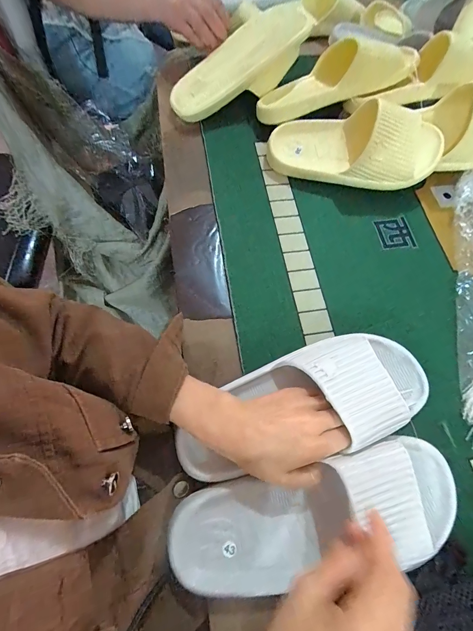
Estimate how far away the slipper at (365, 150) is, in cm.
45.4
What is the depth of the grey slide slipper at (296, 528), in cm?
28.5
